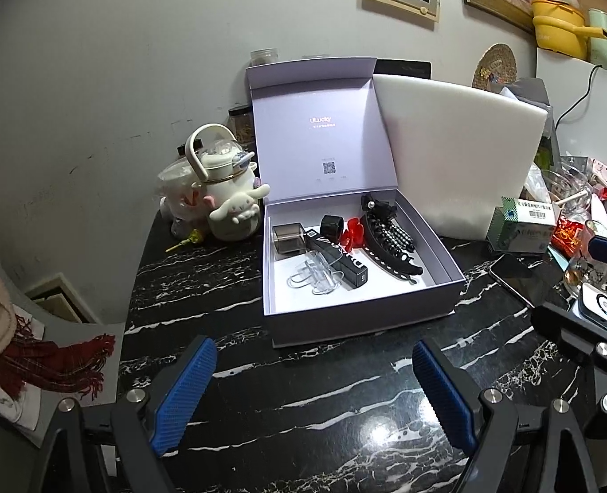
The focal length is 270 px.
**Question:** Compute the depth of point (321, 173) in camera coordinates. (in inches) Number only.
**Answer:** 16.9

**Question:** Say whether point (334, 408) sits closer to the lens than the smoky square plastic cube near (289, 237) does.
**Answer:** yes

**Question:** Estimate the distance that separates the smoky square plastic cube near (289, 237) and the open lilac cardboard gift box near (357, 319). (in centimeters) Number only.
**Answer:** 16.7

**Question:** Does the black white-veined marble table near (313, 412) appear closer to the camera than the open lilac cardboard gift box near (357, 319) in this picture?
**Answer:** yes

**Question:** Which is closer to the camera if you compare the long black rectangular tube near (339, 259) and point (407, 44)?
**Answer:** long black rectangular tube near (339, 259)

